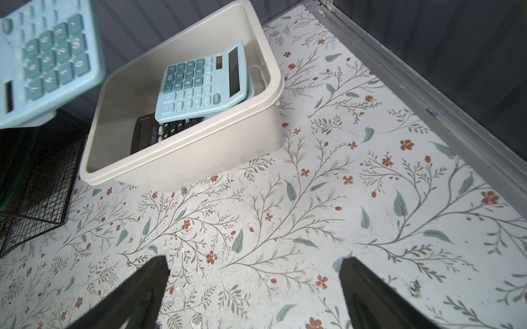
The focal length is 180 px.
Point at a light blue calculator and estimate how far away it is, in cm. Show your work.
Position in the image: (204, 85)
Edge pixels: (157, 102), (247, 70)
Apparent size = √((247 − 157)² + (102 − 70)²) = 96 px
Physical size ≈ 14.8 cm
Distance from the camera = focal length × physical size / apparent size = 180 × 14.8 / 96 = 27.8 cm
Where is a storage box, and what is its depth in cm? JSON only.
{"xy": [240, 134], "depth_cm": 24.2}
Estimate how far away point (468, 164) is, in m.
0.237
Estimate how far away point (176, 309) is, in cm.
28.2
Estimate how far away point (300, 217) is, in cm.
27.7
